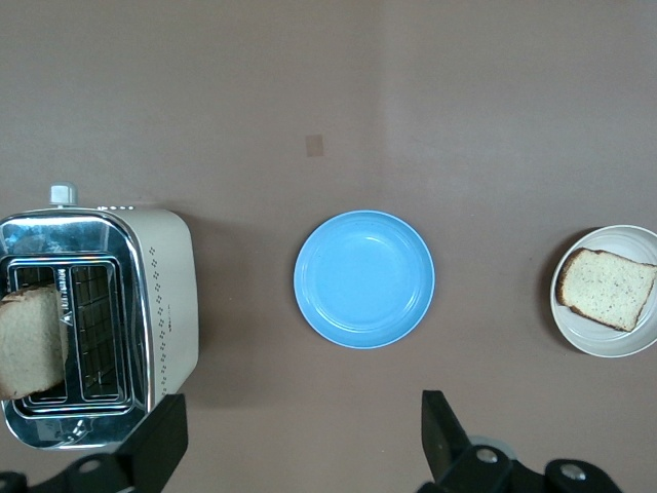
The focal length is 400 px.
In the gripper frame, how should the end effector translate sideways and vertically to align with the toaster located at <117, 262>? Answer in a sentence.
You'd move 20.0 centimeters to the left and 3.1 centimeters up.

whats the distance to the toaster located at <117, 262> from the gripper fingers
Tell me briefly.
roughly 30.4 centimeters

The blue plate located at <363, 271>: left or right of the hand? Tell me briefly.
My answer: right.

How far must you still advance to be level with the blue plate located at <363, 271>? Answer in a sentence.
It's 41.2 centimeters.

